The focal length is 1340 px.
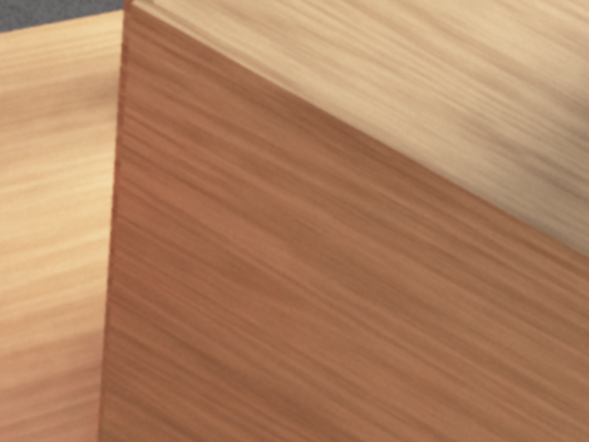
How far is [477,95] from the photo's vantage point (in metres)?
0.380

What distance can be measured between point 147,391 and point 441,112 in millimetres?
265

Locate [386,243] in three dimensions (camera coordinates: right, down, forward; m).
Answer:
(0.028, 0.007, 0.405)

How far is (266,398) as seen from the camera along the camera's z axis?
0.535 m

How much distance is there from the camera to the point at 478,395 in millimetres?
446

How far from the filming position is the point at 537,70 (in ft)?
1.273

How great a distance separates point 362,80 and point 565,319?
0.091 m

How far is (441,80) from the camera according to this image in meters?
0.381

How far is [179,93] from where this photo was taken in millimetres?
400

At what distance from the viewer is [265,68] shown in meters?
0.374

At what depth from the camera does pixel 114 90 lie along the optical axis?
0.851 meters

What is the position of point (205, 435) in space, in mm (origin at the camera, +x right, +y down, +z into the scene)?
(-39, 95, 599)

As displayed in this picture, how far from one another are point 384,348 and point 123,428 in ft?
0.749

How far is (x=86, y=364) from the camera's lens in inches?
29.79

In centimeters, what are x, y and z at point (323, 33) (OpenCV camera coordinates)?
(0.8, -5.4, 38.3)
